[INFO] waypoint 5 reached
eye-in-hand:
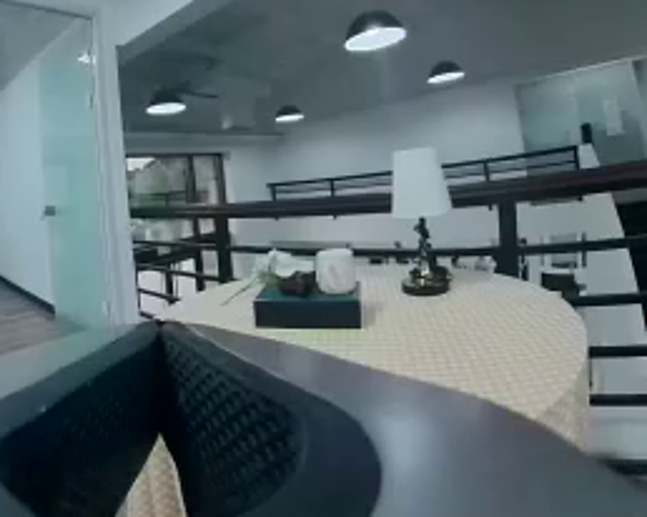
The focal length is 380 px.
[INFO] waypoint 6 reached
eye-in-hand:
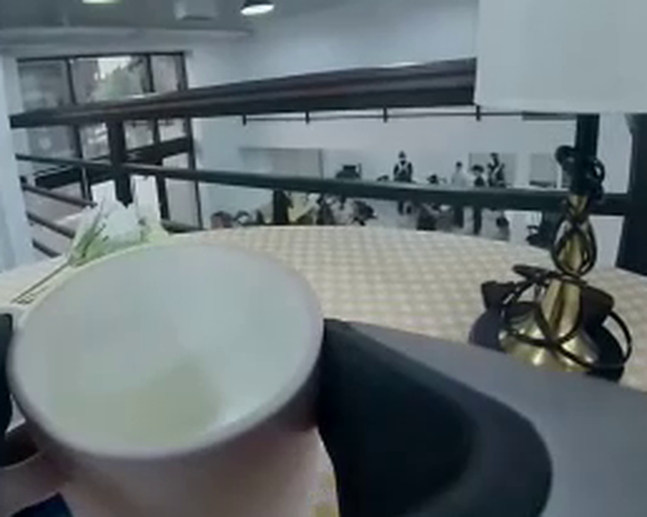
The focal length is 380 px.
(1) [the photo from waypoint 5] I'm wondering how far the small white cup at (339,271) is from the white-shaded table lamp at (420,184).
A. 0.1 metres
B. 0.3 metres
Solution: B
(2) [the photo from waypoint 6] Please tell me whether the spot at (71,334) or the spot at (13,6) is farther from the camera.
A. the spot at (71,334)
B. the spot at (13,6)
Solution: B
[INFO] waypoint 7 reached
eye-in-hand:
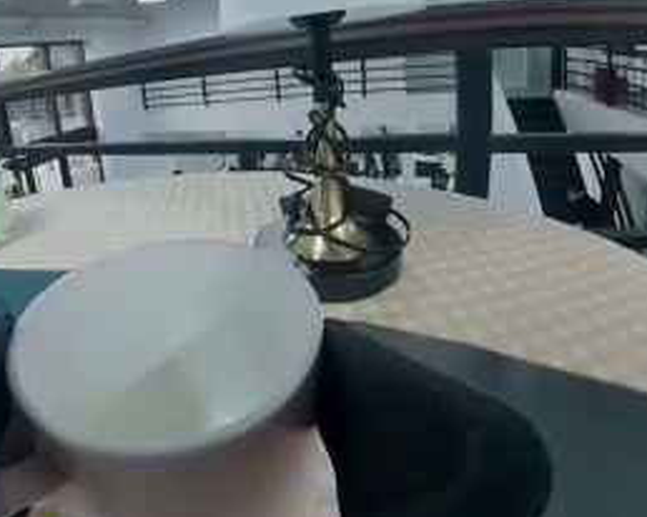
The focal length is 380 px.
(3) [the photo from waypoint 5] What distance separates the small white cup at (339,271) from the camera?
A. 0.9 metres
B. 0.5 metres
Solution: A
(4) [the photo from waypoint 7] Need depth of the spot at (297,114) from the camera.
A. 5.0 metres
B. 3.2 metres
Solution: A
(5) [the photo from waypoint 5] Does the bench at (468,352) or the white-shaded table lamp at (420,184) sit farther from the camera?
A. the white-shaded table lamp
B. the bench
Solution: A
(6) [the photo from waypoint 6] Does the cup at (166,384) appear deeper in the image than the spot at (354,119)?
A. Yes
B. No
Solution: B
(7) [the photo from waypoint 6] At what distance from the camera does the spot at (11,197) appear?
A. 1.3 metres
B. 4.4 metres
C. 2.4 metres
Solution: A
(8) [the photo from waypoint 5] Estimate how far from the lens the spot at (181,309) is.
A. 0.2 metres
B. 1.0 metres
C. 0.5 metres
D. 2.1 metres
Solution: B
